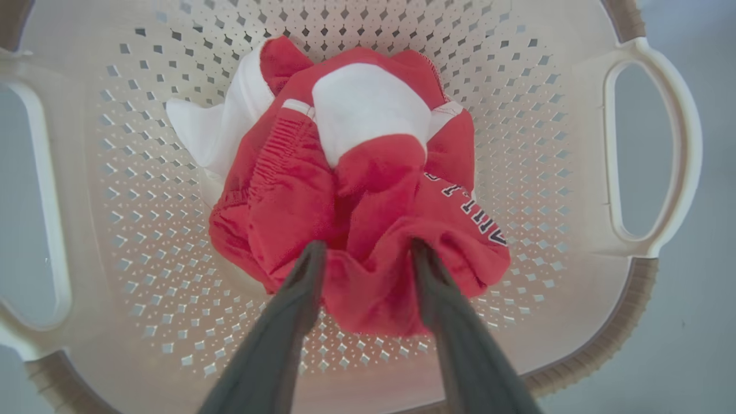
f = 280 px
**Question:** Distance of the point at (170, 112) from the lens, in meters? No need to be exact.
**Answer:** About 0.19 meters

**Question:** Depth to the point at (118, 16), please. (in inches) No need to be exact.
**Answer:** About 5 inches

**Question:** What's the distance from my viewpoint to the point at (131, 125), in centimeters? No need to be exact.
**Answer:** About 18 centimeters

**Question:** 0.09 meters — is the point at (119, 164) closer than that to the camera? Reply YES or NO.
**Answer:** NO

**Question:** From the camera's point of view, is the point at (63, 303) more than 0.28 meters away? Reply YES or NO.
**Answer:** NO

